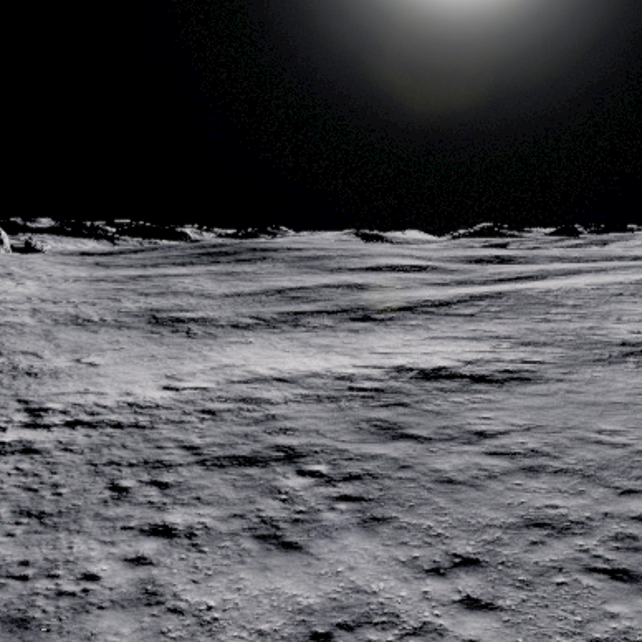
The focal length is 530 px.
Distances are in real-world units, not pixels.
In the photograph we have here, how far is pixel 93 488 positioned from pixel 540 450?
10751mm

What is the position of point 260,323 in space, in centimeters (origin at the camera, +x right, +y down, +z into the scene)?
(-409, 46, 3802)

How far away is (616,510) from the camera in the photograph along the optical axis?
9131mm

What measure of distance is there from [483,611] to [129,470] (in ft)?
31.9

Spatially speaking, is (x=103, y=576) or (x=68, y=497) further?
(x=68, y=497)

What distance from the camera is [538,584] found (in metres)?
7.33

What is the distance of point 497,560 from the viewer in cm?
807

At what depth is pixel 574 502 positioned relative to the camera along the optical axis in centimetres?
964

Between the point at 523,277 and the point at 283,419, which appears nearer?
the point at 283,419

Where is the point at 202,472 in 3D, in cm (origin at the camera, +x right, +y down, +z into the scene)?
(-290, 381, 1297)

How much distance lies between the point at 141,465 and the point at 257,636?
25.4 feet

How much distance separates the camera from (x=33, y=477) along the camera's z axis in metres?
13.6

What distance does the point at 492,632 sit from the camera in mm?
6464

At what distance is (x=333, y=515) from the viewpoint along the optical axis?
10.1m

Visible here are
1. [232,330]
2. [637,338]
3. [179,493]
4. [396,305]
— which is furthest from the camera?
[396,305]

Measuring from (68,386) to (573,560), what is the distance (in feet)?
69.2

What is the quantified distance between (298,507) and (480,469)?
14.2ft

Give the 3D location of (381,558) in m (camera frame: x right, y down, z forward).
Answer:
(1.04, 4.08, 8.49)

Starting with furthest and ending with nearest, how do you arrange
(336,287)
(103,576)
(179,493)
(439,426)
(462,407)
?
1. (336,287)
2. (462,407)
3. (439,426)
4. (179,493)
5. (103,576)

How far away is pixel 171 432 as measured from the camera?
53.2ft

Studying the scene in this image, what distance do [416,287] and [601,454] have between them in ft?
143

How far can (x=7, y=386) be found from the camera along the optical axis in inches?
930
